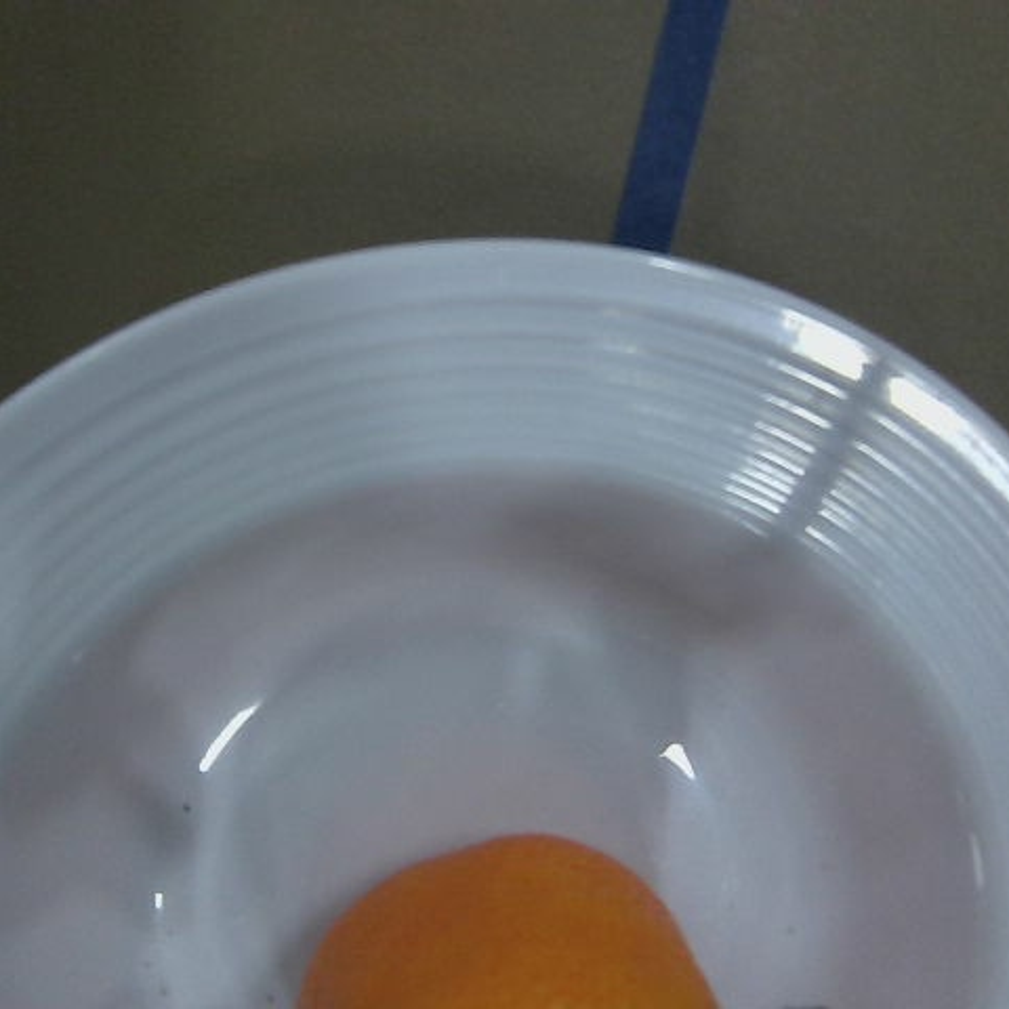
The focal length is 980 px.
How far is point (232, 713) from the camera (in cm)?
15.4
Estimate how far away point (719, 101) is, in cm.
15.8
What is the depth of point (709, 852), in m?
0.168
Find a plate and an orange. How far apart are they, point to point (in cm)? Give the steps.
Plate: at (394, 421), depth ≈ 13.1 cm
Orange: at (499, 923), depth ≈ 13.7 cm
Gap in the image plane ≈ 7.1 cm
Depth gap = 13.7 - 13.1 = 0.6 cm
Total distance = √(gap in the image plane² + depth gap²) = √(7.1² + 0.6²) = 7.1 cm
